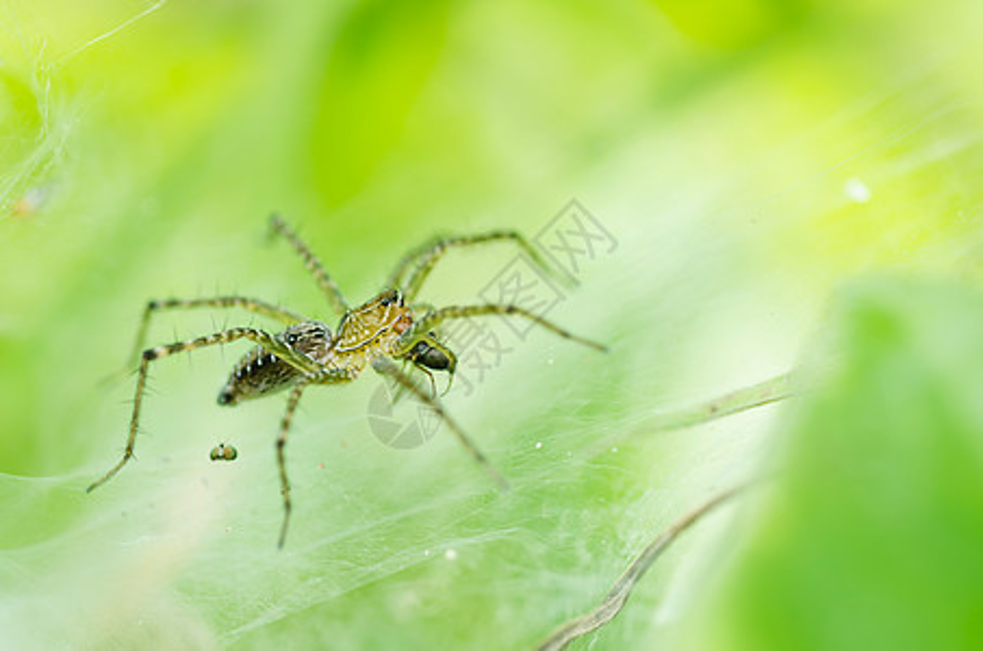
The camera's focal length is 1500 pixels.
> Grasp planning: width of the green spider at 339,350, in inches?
1.1 inches
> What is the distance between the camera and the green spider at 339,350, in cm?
9.3 centimeters
